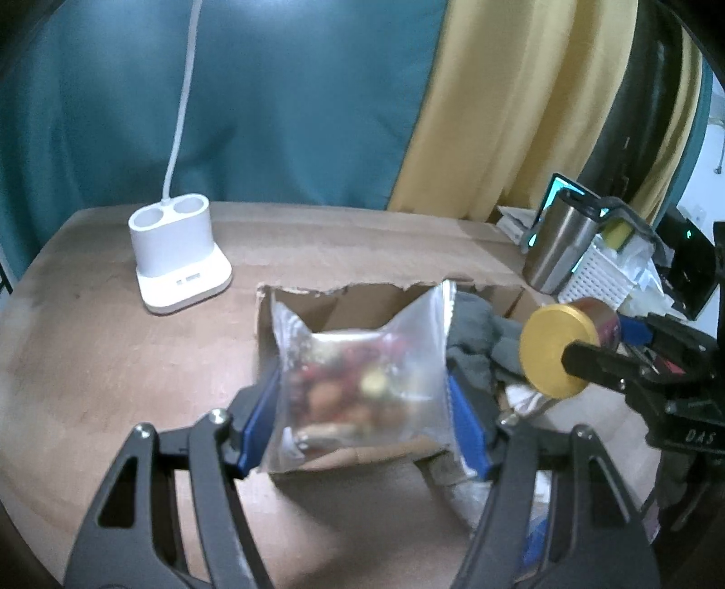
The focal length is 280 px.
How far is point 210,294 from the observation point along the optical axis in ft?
0.801

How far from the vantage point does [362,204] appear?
459 millimetres

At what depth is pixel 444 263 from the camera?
0.383 meters

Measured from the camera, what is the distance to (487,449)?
65 mm

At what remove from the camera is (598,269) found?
29.8cm

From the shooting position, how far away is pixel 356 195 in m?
0.441

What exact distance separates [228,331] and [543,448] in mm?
240

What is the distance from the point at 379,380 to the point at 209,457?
0.214 ft

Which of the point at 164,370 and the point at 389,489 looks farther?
the point at 164,370

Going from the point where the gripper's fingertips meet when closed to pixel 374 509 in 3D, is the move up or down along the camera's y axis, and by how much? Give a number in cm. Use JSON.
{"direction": "down", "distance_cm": 10.9}

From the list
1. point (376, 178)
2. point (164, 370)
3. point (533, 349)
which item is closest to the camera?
point (533, 349)

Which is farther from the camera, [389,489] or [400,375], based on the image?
[389,489]

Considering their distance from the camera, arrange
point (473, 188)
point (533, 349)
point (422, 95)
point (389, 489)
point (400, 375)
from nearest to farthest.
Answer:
point (400, 375)
point (533, 349)
point (389, 489)
point (422, 95)
point (473, 188)

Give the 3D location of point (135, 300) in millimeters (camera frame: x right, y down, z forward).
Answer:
(-234, 6, 216)

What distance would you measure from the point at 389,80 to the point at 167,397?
17.23 inches

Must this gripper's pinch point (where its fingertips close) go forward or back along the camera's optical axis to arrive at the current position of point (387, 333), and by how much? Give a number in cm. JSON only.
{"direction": "back", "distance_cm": 2.1}

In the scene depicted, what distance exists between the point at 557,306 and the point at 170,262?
32.2 cm

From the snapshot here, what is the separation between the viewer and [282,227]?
1.207ft

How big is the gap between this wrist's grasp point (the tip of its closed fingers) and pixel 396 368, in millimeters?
30

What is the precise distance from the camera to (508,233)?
0.511 m

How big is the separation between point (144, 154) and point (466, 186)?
54.4 centimetres

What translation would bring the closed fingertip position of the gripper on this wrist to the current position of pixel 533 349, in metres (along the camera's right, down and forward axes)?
(0.098, -0.003, 0.004)

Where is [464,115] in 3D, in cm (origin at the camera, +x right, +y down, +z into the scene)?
(15.6, -27.5, 34.1)

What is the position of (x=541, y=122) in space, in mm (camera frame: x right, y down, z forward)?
(378, -362, 411)

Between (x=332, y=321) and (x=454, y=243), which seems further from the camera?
(x=454, y=243)

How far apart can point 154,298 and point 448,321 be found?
254 mm

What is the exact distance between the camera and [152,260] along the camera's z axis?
216 mm
